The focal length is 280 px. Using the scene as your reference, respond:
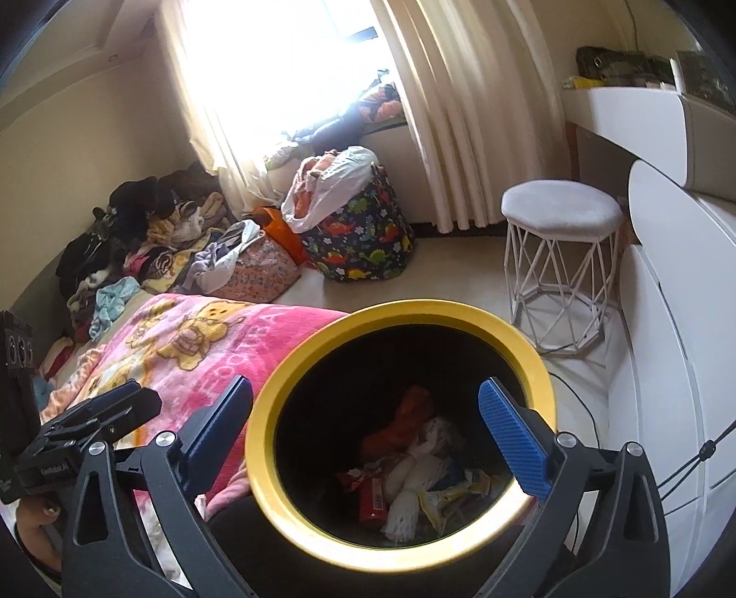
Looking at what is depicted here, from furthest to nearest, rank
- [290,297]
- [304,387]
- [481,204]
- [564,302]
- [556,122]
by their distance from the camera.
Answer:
[290,297]
[481,204]
[556,122]
[564,302]
[304,387]

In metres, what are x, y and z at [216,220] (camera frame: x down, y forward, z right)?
(-0.566, 1.706, -1.041)

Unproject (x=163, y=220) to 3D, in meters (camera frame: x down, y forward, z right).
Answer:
(-0.516, 1.392, -1.287)

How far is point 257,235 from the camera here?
1.505m

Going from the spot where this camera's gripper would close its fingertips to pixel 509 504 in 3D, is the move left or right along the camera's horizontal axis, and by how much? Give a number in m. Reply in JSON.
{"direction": "right", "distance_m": 0.088}

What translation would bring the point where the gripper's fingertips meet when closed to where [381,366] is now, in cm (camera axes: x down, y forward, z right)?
(4.2, 20.9, 1.7)

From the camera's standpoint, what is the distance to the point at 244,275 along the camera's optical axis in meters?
1.400

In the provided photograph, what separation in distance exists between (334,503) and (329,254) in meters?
1.138

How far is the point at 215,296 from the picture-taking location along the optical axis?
1.392 meters

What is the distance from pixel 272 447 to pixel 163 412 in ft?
0.823

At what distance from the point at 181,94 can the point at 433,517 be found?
8.176 ft

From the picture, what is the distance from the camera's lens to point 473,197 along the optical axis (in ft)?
3.717

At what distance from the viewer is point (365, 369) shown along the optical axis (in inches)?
13.18

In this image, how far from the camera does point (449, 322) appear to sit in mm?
287

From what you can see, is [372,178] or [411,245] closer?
[372,178]

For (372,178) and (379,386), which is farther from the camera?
(372,178)

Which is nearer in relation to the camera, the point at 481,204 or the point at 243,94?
the point at 481,204

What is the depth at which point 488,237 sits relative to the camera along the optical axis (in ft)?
4.361

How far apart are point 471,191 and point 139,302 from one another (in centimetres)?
164.4

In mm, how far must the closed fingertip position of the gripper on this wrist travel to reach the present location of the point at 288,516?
139

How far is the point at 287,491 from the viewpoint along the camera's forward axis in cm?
19.2

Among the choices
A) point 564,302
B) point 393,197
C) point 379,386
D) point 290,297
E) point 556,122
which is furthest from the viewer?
point 290,297

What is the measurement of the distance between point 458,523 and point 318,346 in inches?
11.92

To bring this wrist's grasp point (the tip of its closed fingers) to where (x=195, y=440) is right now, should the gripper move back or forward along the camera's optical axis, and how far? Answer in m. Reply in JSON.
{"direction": "back", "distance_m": 0.059}

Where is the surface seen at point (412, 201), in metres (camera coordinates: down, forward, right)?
(-0.518, 1.374, 0.239)

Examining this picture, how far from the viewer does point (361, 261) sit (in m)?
1.278

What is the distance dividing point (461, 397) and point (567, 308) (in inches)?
19.40
